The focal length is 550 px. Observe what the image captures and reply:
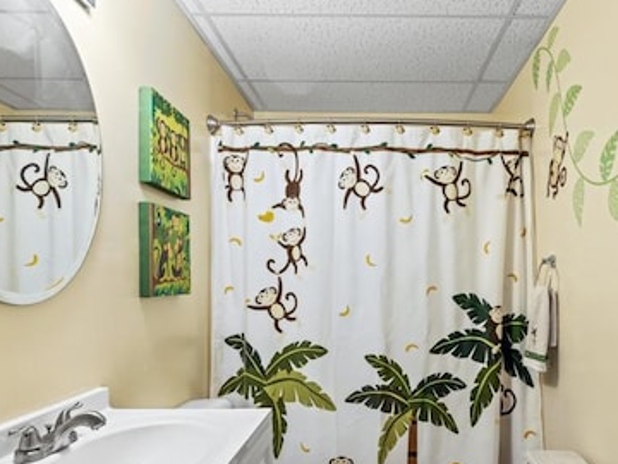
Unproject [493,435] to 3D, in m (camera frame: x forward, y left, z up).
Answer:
(2.24, -0.80, -0.88)

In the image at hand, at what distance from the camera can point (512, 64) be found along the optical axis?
2.60 m

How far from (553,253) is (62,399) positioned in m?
1.76

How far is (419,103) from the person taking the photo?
325 cm

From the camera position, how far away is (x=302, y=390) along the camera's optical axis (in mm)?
2392

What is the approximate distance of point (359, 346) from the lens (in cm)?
237

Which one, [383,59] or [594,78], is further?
[383,59]

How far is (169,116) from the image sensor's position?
2.08 metres

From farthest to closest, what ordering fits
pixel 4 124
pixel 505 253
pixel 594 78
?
1. pixel 505 253
2. pixel 594 78
3. pixel 4 124

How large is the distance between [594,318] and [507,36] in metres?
1.28

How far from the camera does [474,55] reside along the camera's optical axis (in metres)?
2.54

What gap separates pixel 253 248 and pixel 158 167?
0.66 metres

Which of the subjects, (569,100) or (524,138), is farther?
(524,138)

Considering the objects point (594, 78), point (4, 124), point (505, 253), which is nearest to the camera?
point (4, 124)

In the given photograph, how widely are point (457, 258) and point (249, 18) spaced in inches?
50.8

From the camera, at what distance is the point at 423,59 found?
2609mm

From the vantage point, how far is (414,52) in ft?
8.34

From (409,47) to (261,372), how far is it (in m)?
1.57

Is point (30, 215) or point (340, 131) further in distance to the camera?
point (340, 131)

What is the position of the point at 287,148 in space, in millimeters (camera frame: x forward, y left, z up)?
(2512, 80, 356)

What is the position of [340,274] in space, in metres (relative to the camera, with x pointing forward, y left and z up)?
(2.42, -0.15, -0.19)

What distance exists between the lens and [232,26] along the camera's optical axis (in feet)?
7.95

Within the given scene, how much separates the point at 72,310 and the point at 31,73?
1.82 feet
